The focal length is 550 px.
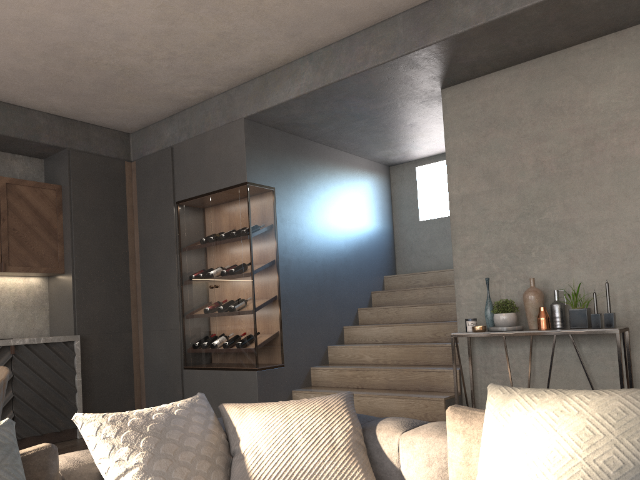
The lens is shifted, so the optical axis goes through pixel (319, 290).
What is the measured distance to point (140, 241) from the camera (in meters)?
5.72

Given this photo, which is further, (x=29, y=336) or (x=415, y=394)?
(x=29, y=336)

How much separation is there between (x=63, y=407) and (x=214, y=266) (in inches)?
74.0

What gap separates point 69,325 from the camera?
5281mm

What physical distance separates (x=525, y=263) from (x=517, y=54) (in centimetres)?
147

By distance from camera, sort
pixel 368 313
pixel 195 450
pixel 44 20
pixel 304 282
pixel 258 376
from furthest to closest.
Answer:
pixel 368 313, pixel 304 282, pixel 258 376, pixel 44 20, pixel 195 450

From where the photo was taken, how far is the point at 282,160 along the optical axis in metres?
5.14

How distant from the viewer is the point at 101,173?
5552mm

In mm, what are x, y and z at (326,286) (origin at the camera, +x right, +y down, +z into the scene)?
(66, -40, 5522)

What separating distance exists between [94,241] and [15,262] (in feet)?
2.38

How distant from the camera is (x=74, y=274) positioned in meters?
5.26

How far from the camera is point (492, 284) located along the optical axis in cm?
416

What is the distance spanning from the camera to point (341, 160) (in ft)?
19.3

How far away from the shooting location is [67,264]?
5307mm

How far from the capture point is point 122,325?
18.4 feet

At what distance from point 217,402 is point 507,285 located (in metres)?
2.70

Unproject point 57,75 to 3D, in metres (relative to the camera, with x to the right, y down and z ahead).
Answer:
(-2.12, -1.73, 4.46)

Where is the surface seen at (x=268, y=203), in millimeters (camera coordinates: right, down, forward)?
(-463, -782, 4952)

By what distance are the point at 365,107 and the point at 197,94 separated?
1.54 meters

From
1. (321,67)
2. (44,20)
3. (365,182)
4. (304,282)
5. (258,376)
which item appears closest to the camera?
(44,20)

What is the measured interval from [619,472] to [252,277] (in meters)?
3.75

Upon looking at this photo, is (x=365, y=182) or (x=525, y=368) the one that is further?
(x=365, y=182)

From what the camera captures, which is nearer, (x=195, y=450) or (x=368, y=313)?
(x=195, y=450)
